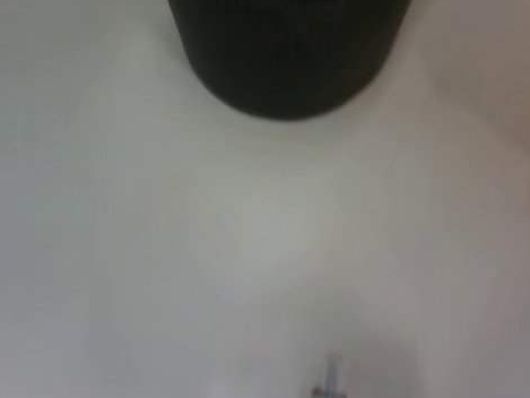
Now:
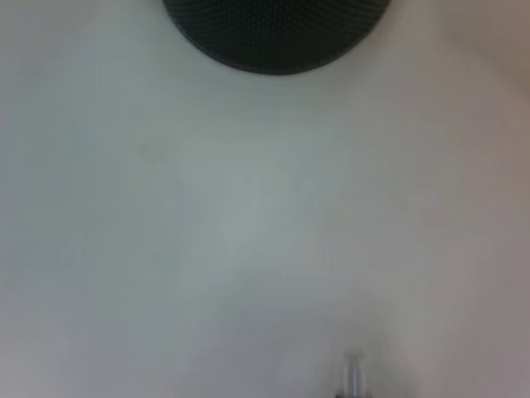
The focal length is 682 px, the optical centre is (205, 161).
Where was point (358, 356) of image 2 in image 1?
[335, 358]
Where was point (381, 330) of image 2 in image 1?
[354, 336]
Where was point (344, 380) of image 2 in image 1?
[322, 377]
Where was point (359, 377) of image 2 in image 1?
[336, 375]
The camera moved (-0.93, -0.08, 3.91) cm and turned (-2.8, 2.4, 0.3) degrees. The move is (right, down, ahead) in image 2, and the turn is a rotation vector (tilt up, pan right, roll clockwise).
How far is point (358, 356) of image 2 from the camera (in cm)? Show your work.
Same point in image 1: (335, 358)
Lens distortion: small
Corrected for the turn = (335, 358) rotated by (2.8, -2.4, -0.3) degrees = (305, 321)
Parallax in x = 305 - 358 = -53 px
Pixels from centre = 305 - 205 = 100 px
Depth = (focal length * move right - pixels from centre * move ahead) / parallax = (682 * (-0.93) - 100 * 3.91) / (-53) = (-634.26 - 391) / (-53) = -1025.26 / (-53) = 19.3 cm
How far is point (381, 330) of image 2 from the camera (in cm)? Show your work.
Same point in image 1: (354, 336)
Lens distortion: small
Corrected for the turn = (354, 336) rotated by (2.8, -2.4, -0.3) degrees = (324, 299)
Parallax in x = 324 - 381 = -57 px
Pixels from centre = 324 - 205 = 119 px
Depth = (focal length * move right - pixels from centre * move ahead) / parallax = (682 * (-0.93) - 119 * 3.91) / (-57) = (-634.26 - 465.29) / (-57) = -1099.55 / (-57) = 19.3 cm
